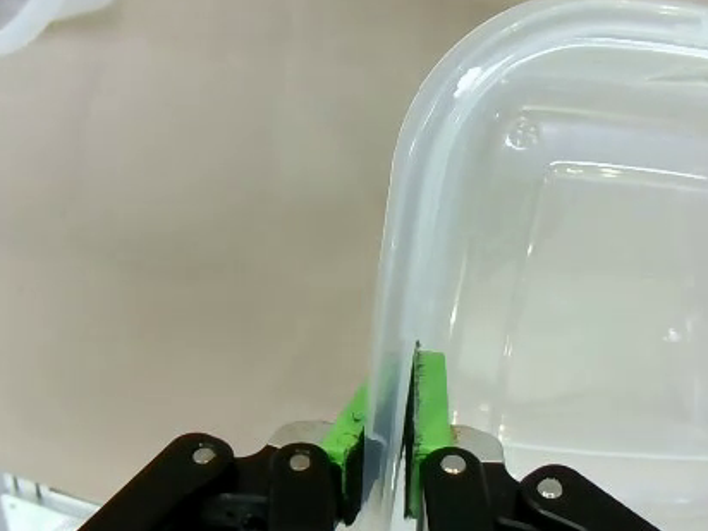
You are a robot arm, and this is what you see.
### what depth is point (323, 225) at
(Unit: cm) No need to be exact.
31 centimeters.

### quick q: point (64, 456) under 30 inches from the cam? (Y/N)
Y.

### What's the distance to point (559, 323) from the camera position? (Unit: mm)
271 millimeters, roughly.

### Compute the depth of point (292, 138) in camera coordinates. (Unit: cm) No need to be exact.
Around 29 centimeters.

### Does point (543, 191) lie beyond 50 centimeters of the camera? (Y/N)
N.

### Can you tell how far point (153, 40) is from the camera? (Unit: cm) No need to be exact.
I'd estimate 28 centimeters.

